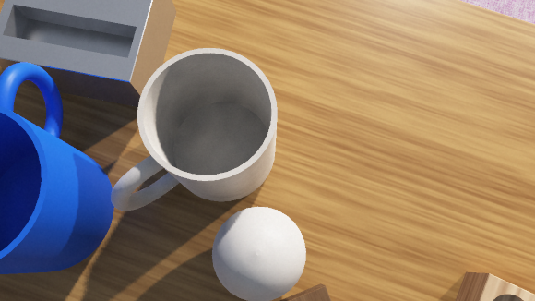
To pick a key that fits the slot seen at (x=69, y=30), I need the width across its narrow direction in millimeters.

22 millimeters

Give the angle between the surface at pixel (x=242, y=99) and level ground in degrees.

90 degrees

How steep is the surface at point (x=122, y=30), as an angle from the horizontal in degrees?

90 degrees

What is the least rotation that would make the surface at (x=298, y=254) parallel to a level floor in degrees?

56 degrees

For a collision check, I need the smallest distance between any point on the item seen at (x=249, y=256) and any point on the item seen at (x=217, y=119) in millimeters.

12 millimeters

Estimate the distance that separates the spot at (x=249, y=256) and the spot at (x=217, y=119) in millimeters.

112 millimeters

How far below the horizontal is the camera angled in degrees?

75 degrees

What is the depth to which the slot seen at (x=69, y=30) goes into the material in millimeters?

16 millimeters

